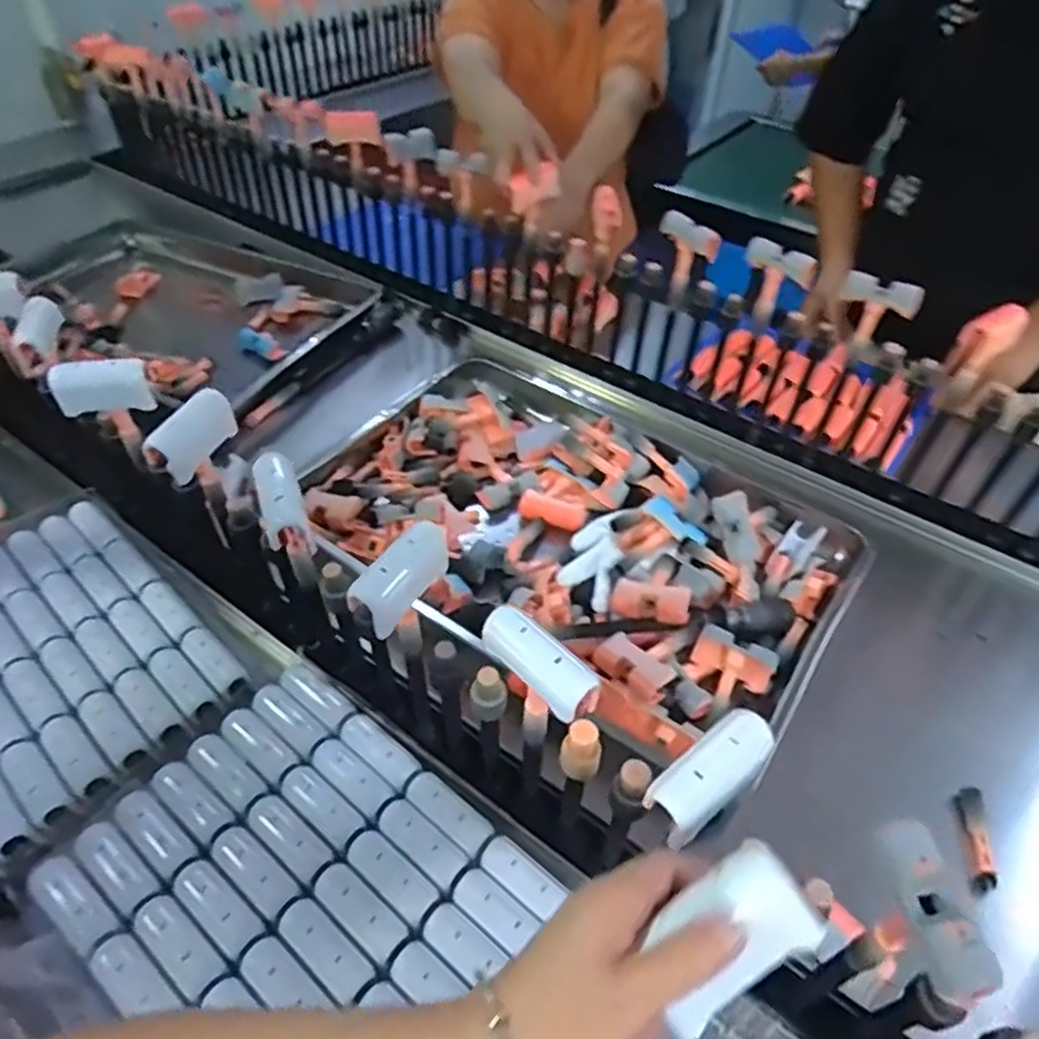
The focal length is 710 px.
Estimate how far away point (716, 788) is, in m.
0.365
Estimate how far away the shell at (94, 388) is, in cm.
60.0
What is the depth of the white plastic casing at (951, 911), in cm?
33.7
